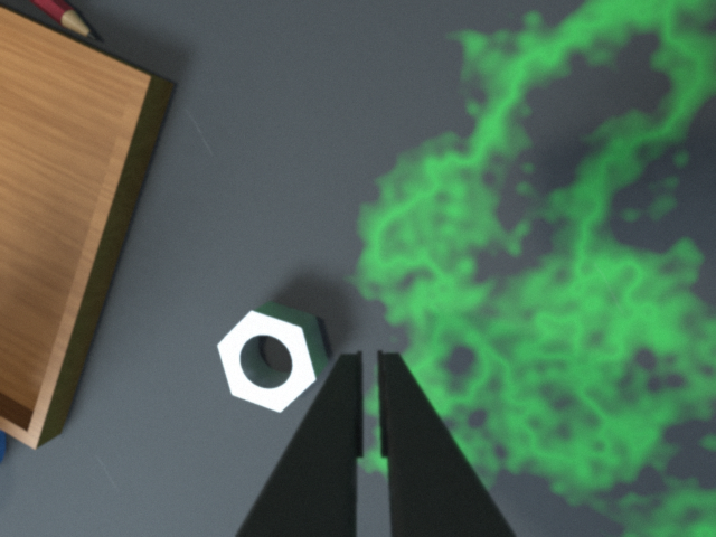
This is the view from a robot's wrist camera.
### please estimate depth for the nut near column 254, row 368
19.5 cm

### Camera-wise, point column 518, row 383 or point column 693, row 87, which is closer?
Point column 693, row 87

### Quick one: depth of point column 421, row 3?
17.0 cm

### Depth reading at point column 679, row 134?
16.0 cm

